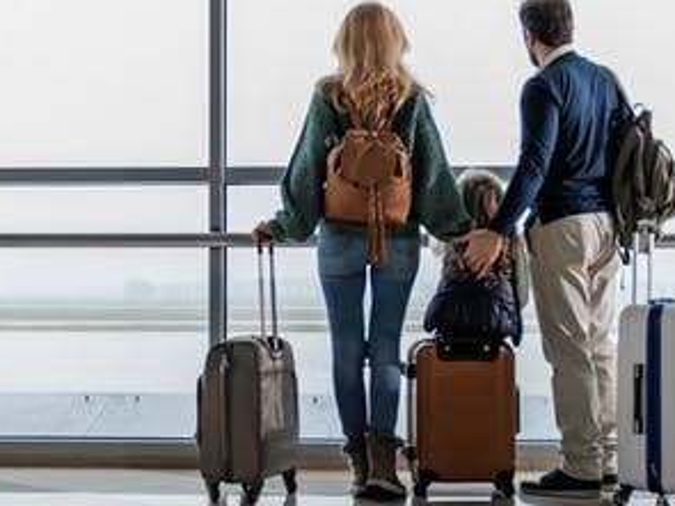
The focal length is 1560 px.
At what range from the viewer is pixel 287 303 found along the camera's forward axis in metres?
5.72

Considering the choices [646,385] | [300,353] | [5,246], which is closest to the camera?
[646,385]

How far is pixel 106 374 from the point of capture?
19.5ft

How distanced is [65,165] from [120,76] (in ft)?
1.50

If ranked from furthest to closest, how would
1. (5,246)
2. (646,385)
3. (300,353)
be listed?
(300,353), (5,246), (646,385)

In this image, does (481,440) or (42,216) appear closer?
(481,440)

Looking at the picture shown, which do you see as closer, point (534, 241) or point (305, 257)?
point (534, 241)

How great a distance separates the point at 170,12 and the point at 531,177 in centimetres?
170

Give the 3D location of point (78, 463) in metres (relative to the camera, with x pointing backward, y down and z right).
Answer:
(-5.10, 0.69, -0.85)

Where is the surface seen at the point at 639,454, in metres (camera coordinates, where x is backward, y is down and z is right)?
(-4.17, 0.53, 0.80)

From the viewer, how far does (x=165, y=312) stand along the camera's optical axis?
5.52 m

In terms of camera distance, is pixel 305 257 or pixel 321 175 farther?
pixel 305 257

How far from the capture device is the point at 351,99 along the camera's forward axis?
4278mm

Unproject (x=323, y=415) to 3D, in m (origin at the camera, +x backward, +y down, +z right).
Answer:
(-5.96, 0.62, -0.05)

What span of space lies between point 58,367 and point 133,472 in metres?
1.16

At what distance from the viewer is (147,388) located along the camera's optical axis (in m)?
5.60

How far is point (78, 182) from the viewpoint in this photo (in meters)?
5.15

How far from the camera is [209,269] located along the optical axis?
5073 millimetres

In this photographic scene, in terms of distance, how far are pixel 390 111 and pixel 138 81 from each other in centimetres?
141

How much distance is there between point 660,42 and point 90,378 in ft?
8.07

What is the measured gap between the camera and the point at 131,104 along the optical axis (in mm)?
5360

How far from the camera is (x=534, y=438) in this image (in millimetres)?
5199

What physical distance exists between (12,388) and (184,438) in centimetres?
107
